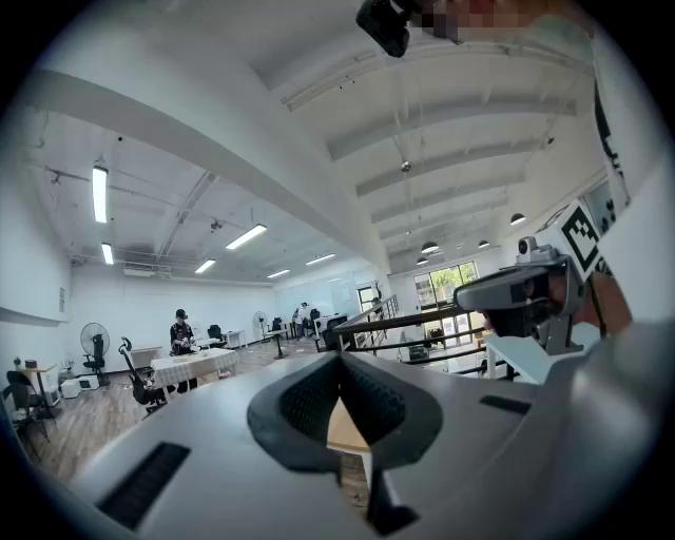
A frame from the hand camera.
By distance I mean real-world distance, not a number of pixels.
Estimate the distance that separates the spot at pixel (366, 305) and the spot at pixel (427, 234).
About 4.04 metres apart.
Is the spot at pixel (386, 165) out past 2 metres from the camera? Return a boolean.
true
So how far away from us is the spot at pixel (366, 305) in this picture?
It's roughly 6.33 metres from the lens.
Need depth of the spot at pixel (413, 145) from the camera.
About 2.56 metres.
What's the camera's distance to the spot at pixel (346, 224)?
I'd say 2.49 metres.
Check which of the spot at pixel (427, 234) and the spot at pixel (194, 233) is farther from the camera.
The spot at pixel (427, 234) is farther.
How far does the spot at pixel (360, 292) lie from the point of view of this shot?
6.48 metres from the camera.
